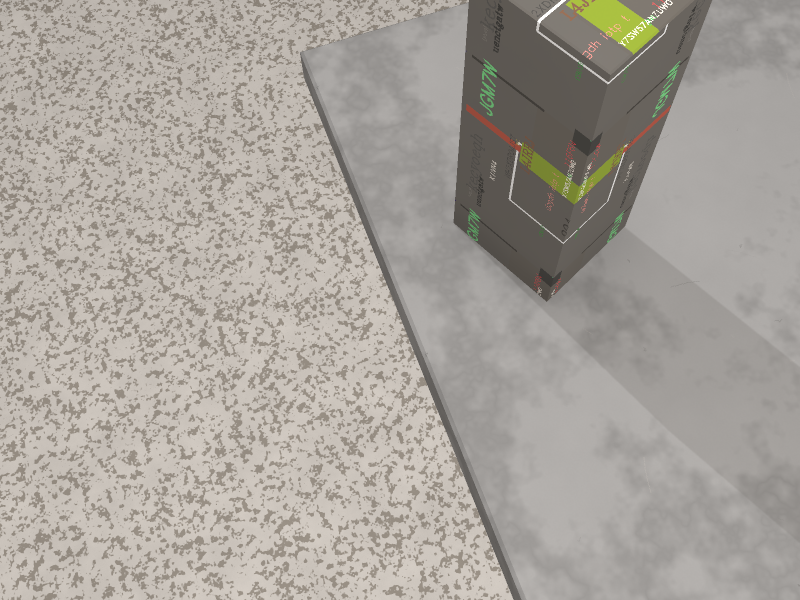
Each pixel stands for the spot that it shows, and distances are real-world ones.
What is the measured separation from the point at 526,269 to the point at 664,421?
0.357ft

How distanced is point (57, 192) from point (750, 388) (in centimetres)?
120.1

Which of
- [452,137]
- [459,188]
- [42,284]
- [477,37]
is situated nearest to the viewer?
[477,37]

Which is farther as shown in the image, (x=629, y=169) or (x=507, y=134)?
(x=629, y=169)

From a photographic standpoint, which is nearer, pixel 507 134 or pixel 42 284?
pixel 507 134

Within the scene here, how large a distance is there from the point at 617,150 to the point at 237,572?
37.01 inches

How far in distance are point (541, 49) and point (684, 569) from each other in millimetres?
265

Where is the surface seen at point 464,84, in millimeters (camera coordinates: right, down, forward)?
(30, -99, 457)

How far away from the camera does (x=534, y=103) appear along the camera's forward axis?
424 mm

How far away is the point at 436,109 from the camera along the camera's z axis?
0.609 m

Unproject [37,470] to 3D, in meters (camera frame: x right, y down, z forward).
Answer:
(-0.475, 0.224, 1.300)

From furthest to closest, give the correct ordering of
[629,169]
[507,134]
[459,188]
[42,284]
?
1. [42,284]
2. [459,188]
3. [629,169]
4. [507,134]

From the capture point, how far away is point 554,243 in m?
0.497

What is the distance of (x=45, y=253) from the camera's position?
56.64 inches

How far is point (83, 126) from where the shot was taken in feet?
5.030

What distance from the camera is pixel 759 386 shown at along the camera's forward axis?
0.529 meters

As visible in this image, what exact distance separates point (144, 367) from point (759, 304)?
98.3 centimetres

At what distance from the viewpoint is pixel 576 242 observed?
0.509m

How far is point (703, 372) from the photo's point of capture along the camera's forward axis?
1.749 ft

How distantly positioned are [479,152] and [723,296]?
169 millimetres

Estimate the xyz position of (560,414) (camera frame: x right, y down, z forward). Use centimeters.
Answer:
(8.5, 6.1, 52.4)

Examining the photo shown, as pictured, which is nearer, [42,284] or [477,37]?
[477,37]

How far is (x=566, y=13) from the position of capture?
383 millimetres
